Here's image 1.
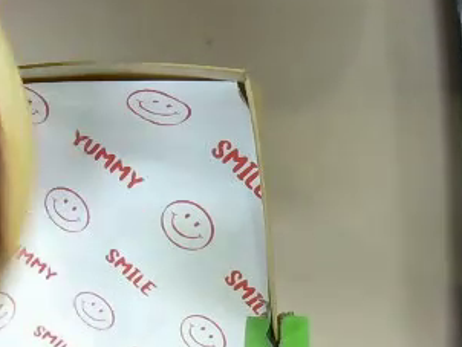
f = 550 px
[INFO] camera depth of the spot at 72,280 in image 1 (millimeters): 183
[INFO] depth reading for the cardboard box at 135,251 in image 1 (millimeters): 169
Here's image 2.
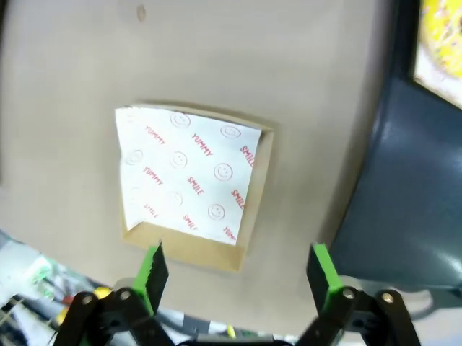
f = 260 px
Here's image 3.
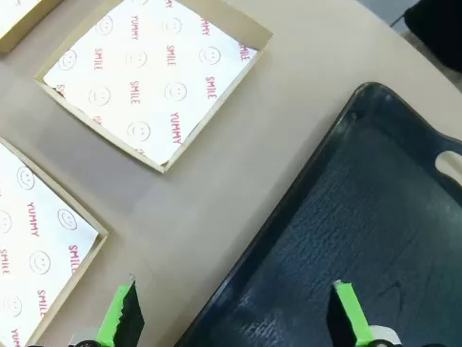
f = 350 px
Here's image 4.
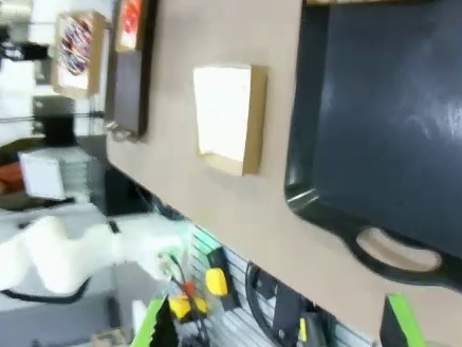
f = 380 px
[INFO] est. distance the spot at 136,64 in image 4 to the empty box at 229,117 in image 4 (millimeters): 442
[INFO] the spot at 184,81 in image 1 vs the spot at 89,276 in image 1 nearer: spot at 184,81 in image 1
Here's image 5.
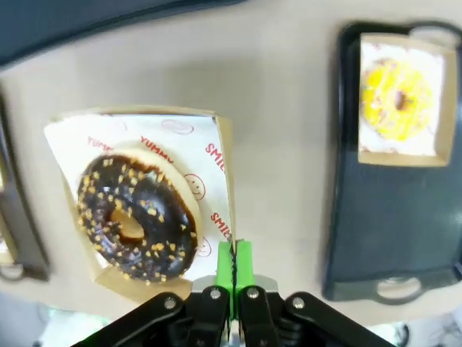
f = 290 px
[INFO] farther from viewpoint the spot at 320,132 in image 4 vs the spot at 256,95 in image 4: spot at 256,95 in image 4
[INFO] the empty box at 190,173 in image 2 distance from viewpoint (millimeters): 251
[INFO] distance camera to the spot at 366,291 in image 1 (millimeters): 382
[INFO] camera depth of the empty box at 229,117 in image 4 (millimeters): 526
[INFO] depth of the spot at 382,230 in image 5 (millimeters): 380
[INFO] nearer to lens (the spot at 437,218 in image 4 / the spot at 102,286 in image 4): spot at 437,218 in image 4
